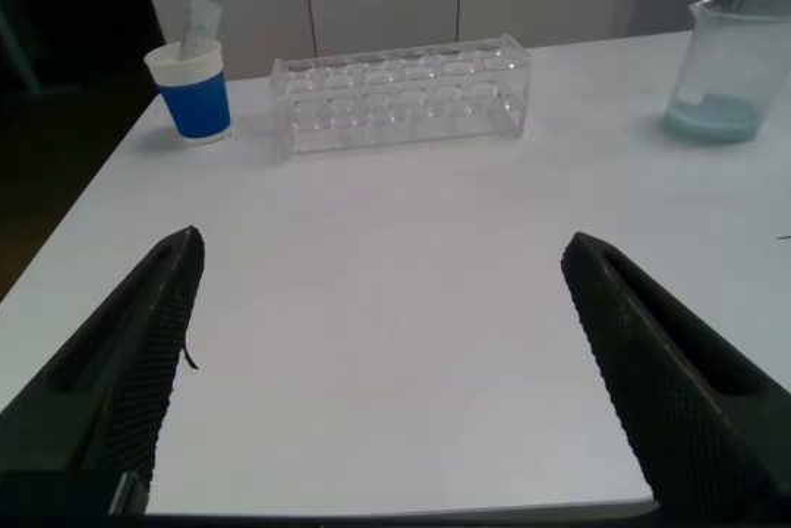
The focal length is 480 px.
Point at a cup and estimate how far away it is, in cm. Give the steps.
Position in the image: (189, 79)
Endpoints: (184, 61), (194, 142)
Span in the image = √((194 - 184)² + (142 - 61)²) = 82 px
Physical span ≈ 8.6 cm
Depth = focal length × physical span / span in the image = 480 × 8.6 / 82 = 50.3 cm
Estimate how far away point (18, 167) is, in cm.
231.5
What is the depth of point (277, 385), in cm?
27.3
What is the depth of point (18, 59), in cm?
311.4
